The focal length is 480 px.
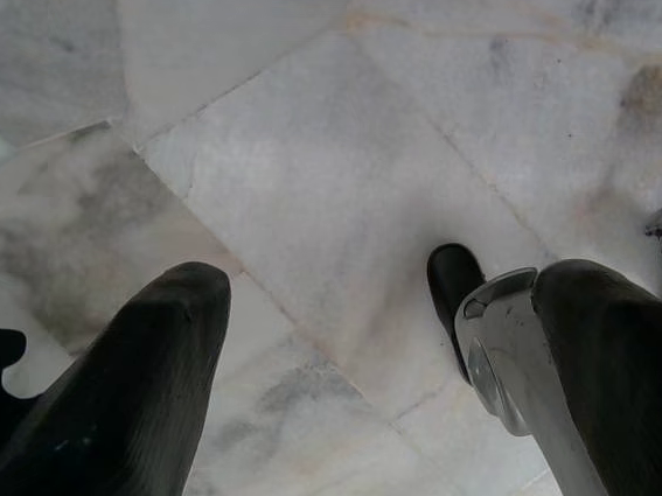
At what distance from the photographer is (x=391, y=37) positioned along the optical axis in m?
0.594

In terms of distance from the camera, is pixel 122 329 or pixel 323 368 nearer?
pixel 122 329

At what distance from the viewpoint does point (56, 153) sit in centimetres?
69.3

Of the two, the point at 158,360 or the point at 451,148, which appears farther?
the point at 451,148

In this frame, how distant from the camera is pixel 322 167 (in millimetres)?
626

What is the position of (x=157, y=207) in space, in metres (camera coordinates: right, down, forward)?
(-0.242, -0.057, 0.673)

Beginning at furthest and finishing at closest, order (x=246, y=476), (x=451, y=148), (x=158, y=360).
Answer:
1. (x=246, y=476)
2. (x=451, y=148)
3. (x=158, y=360)

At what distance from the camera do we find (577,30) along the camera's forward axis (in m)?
0.559

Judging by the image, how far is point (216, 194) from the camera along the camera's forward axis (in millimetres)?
655

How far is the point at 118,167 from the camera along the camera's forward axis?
677 millimetres

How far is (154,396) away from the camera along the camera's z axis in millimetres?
64

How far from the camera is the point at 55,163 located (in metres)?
0.695

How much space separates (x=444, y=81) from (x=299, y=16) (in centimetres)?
20.2

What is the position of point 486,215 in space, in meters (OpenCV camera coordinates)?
(0.198, -0.042, 0.599)

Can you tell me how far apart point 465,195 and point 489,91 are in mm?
131

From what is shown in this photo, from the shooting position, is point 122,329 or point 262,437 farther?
point 262,437

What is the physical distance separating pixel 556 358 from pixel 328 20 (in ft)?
1.970

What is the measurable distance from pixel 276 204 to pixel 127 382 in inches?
23.13

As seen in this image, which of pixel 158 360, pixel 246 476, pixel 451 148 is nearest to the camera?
pixel 158 360

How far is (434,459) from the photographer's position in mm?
645

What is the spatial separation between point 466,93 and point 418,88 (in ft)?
0.196

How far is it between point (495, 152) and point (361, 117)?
6.90 inches

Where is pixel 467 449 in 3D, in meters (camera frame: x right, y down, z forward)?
(0.186, 0.275, 0.635)
